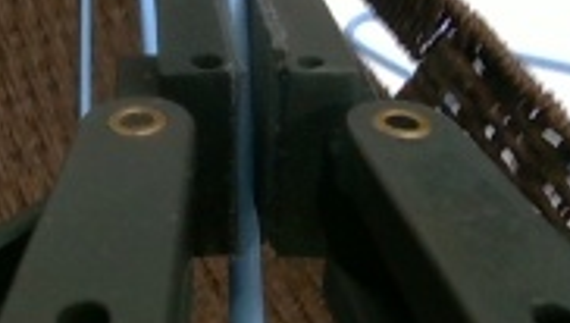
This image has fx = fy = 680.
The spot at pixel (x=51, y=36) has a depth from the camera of 30 cm.
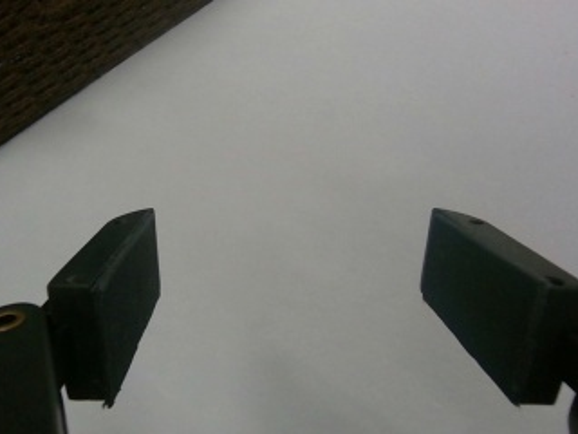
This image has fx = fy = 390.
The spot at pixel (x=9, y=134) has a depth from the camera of 32 cm.
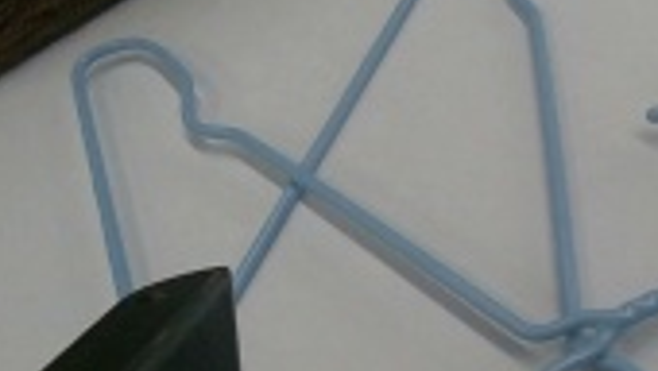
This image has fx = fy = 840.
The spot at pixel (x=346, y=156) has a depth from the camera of 27 cm.
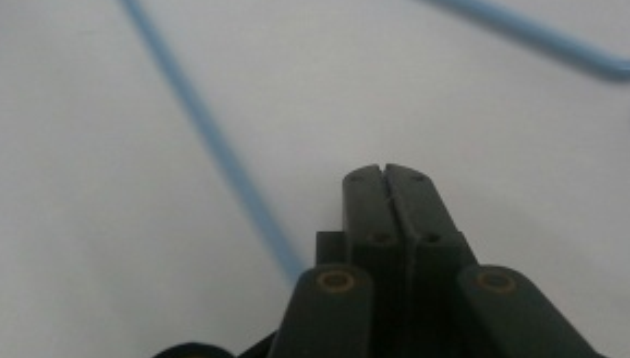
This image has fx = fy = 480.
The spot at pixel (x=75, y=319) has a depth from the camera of 14 cm.
